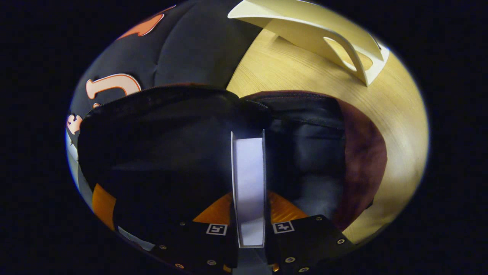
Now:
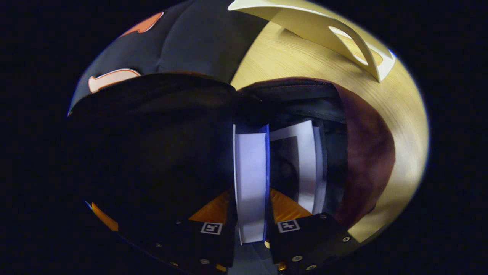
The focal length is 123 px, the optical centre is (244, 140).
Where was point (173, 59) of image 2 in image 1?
[169, 65]
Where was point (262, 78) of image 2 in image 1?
[256, 85]
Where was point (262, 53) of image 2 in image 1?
[256, 61]
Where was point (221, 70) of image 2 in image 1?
[216, 77]
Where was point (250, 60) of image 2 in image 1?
[244, 68]
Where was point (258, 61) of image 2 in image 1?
[252, 69]
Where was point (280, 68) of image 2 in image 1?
[275, 76]
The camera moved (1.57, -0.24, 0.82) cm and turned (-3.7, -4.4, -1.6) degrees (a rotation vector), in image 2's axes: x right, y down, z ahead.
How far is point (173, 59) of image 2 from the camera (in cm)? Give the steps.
Match in image 1: (169, 65)
Lens distortion: too large to triangulate
Depth ≈ 26.2 cm
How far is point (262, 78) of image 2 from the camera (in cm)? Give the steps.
Match in image 1: (256, 85)
Lens distortion: too large to triangulate
Depth ≈ 31.1 cm
